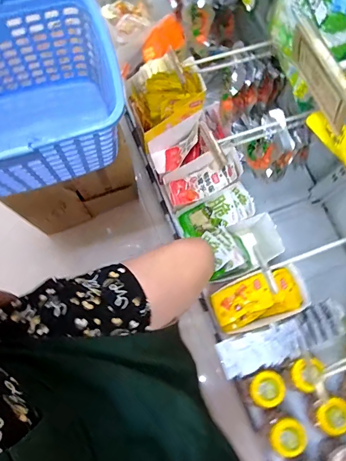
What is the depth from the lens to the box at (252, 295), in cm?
86.8
